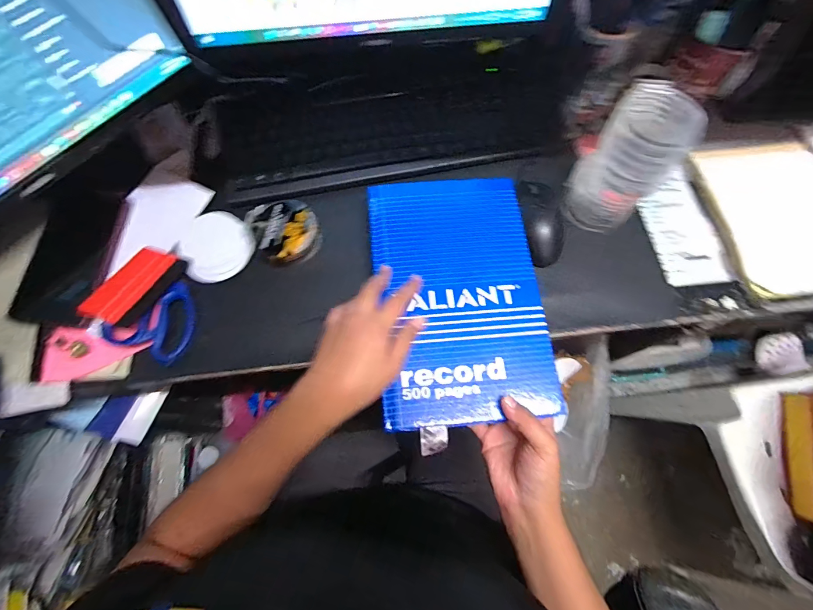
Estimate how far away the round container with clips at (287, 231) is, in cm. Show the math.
Opposite edges: (244, 221), (319, 222)
Physical span ≈ 8.9 cm
Span in pixels = √((319 − 244)² + (222 − 221)²) = 75 px
Focal length ≈ 370 px
Depth = focal length × physical span ÷ span in pixels = 370 × 8.9 ÷ 75 = 43.9 cm
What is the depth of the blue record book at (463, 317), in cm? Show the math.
Opposite edges: (453, 180), (474, 425)
Physical span ≈ 26.9 cm
Span in pixels = √((474 − 453)² + (425 − 180)²) = 246 px
Depth = focal length × physical span ÷ span in pixels = 370 × 26.9 ÷ 246 = 40.5 cm
